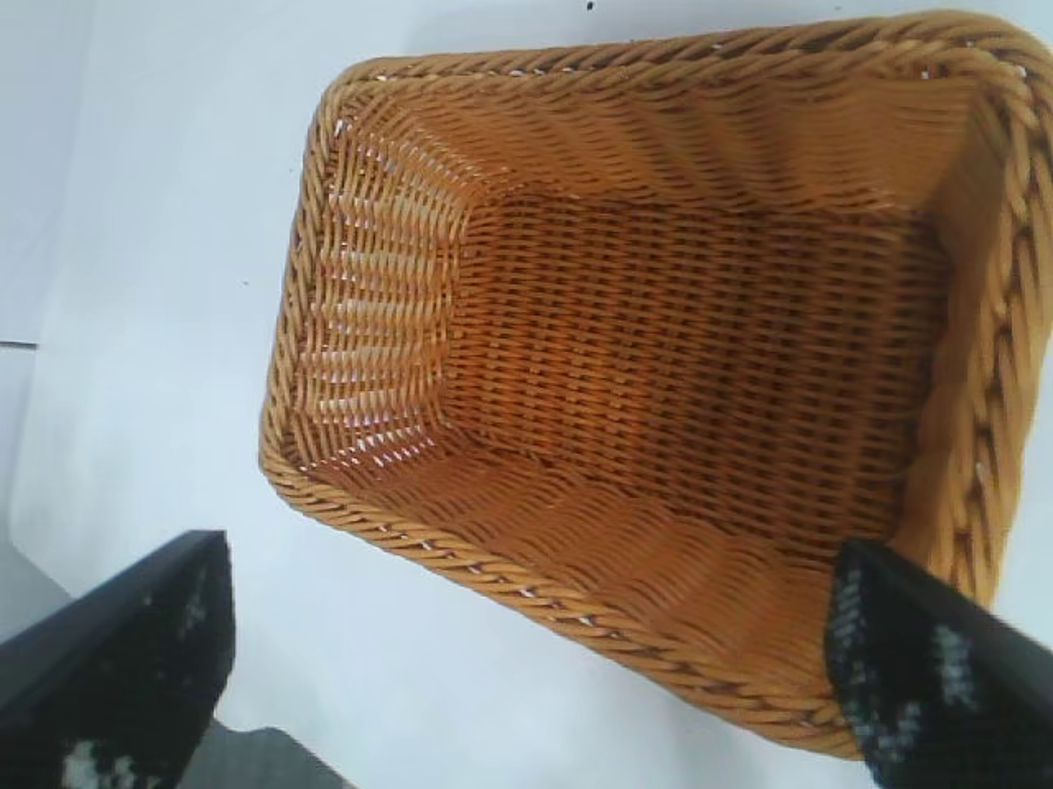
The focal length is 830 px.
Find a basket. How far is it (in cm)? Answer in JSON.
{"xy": [658, 58], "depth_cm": 25.2}
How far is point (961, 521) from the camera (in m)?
0.186
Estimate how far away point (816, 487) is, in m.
0.287
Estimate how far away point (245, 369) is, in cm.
51.1
